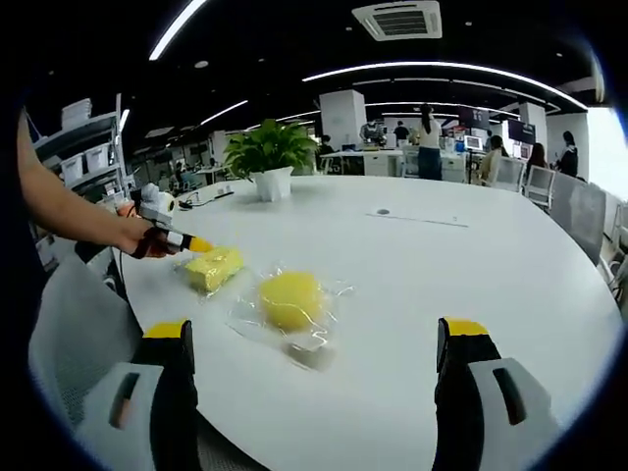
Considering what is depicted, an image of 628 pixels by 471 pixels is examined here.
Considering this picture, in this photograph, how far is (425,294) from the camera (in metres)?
0.256

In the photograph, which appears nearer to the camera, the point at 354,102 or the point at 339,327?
the point at 339,327

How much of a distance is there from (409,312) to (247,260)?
31.7 cm

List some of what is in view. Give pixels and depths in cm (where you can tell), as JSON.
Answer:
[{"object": "rectangular block", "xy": [213, 267], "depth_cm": 32.0}, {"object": "potted plant", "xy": [269, 158]}, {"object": "white table", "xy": [471, 255], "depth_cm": 31.6}, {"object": "rounder block", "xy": [292, 299], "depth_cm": 23.8}, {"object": "grey chair", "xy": [69, 314]}]

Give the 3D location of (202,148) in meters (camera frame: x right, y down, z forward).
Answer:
(-3.473, -2.574, 5.315)

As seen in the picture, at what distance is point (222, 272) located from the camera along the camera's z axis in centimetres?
33.1

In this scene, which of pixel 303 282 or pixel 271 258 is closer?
pixel 303 282

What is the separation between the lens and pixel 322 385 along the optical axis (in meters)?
0.163

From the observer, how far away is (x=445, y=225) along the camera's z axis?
0.448 metres

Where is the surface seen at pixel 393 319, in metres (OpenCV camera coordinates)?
(0.098, 0.109, 0.230)

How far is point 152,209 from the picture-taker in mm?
318

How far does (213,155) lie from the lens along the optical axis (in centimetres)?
530.6

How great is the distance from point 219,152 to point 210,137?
61.8 cm

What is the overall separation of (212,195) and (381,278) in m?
1.129

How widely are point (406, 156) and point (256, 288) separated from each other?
3.153 metres

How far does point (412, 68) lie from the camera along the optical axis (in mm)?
3028

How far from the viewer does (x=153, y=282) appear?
0.349 m
